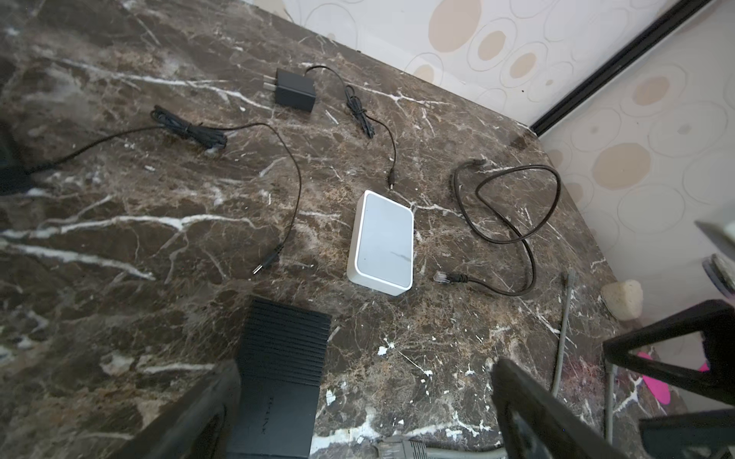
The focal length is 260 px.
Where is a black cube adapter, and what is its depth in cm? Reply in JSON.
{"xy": [292, 87], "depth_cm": 32.2}
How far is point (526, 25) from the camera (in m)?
0.538
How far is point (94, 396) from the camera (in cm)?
15.9
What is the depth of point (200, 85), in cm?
29.4
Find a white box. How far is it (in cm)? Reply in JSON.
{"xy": [381, 249], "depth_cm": 27.8}
